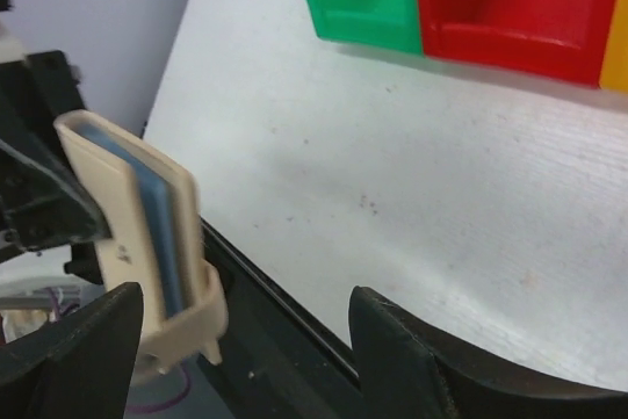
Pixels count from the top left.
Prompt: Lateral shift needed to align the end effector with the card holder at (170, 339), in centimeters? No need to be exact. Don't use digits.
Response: left: three centimetres

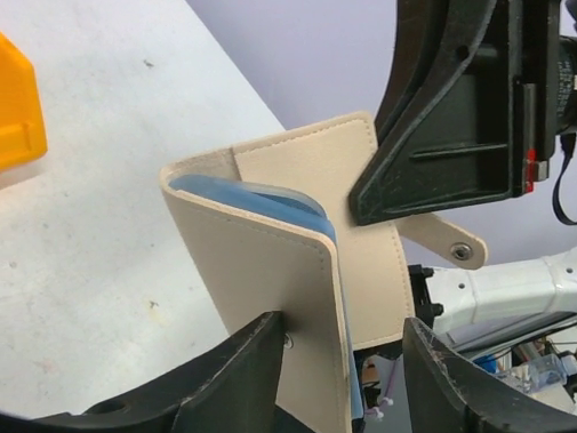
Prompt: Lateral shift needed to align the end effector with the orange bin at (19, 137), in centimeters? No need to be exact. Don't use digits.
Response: left: twenty-four centimetres

